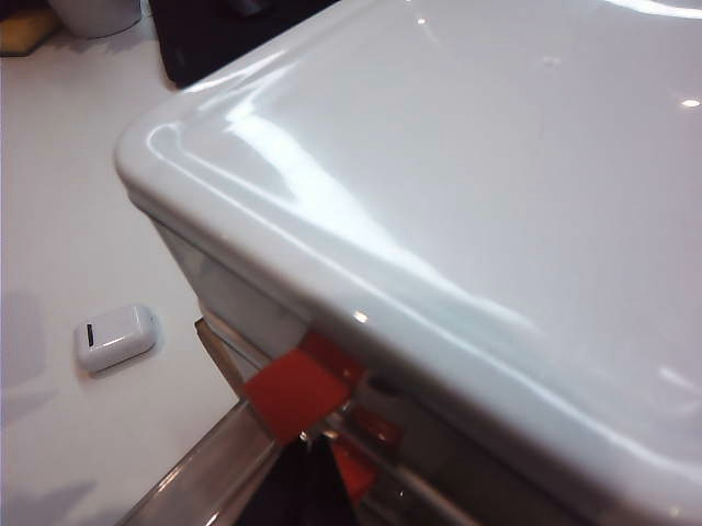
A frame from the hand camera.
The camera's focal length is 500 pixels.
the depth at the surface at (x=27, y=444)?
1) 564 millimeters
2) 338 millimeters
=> 2
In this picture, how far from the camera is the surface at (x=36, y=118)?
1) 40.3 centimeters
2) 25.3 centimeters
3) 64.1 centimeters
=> 3
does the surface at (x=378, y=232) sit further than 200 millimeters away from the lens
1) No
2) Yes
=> 1
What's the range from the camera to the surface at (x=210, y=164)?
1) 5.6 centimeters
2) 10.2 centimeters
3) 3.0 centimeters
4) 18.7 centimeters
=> 2
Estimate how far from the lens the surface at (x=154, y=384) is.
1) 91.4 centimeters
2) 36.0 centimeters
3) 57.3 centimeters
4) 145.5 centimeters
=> 2
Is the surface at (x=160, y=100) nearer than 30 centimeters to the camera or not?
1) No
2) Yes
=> 1
